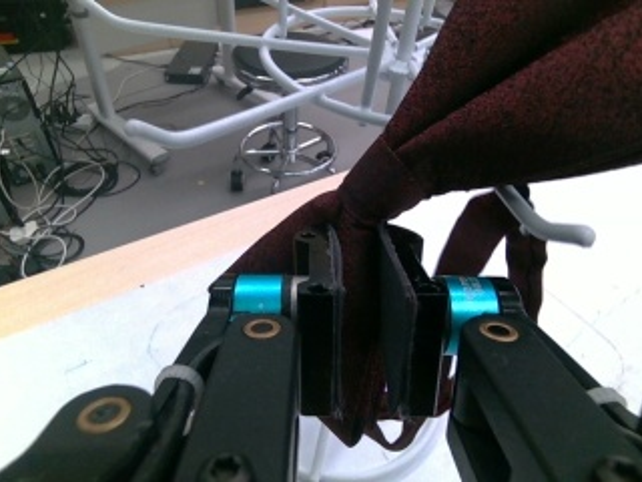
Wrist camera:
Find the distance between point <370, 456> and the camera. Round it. 25 cm, roughly.
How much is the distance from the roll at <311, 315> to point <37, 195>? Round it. I can't tell, because I don't see any roll.
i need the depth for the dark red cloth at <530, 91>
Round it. Around 8 cm.
